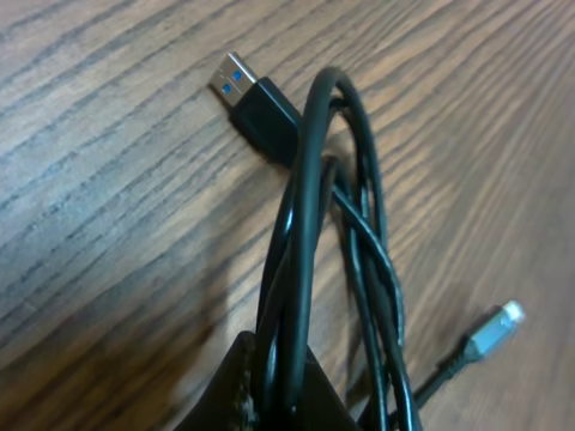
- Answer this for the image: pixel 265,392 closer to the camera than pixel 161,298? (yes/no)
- Yes
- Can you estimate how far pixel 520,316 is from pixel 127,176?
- 17.7 cm
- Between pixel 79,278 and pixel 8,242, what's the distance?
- 1.9 cm
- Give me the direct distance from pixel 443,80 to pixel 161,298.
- 16.0 cm
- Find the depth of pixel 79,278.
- 10.2 cm
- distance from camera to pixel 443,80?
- 18.6 cm
